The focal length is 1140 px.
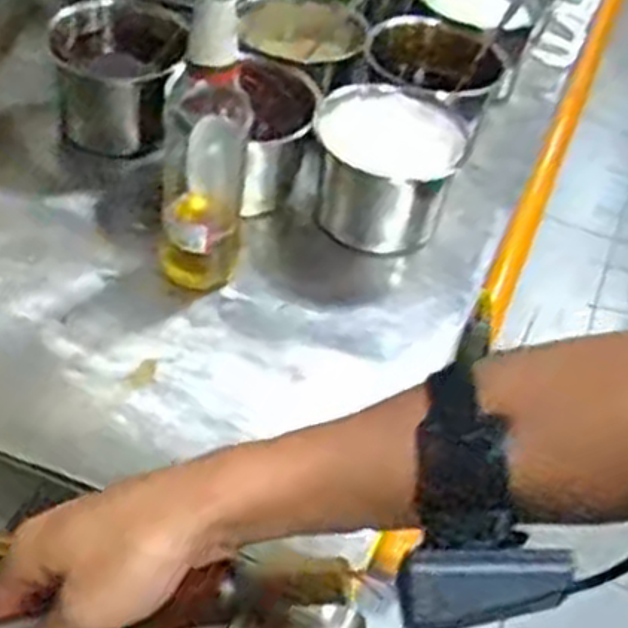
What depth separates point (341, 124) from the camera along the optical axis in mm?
915

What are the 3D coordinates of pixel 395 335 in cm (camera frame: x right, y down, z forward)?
(6.5, 1.7, 92.0)

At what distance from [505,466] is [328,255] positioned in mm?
526

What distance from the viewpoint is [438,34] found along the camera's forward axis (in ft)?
3.330

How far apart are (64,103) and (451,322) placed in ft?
1.319

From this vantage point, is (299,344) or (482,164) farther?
(482,164)

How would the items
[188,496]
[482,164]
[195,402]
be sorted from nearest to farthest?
[188,496]
[195,402]
[482,164]

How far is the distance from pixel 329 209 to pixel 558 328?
3.428 feet

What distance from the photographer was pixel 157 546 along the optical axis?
1.488ft

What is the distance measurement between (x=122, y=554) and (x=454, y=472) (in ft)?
0.447

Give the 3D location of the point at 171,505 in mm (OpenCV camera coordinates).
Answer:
(-57, 76, 457)

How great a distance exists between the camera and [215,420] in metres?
0.855

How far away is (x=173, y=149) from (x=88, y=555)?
0.524 m

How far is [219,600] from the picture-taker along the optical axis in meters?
0.486

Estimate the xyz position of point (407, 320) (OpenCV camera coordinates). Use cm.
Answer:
(7.5, 0.5, 92.6)

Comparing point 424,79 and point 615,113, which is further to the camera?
point 615,113

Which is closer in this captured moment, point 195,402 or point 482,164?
point 195,402

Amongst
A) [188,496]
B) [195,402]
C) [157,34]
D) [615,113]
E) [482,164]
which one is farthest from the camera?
[615,113]

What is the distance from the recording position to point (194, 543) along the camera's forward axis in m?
0.457

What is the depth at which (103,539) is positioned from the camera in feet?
1.483

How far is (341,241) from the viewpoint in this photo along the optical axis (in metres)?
0.965

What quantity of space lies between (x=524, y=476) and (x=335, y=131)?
1.650 feet

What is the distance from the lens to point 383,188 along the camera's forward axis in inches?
36.55
